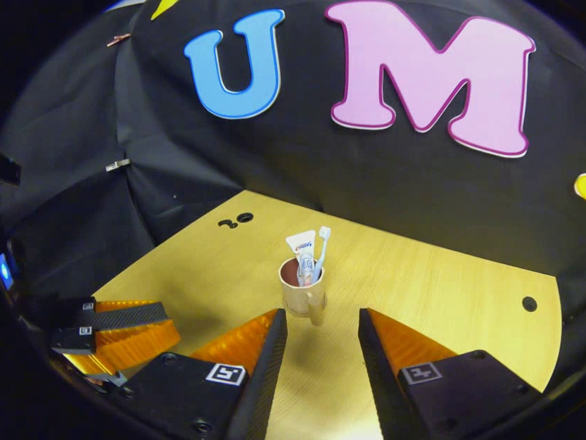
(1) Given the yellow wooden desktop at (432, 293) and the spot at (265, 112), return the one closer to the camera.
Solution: yellow wooden desktop at (432, 293)
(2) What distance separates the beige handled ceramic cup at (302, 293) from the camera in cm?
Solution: 36
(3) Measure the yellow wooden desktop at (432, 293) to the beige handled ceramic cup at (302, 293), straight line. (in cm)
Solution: 28
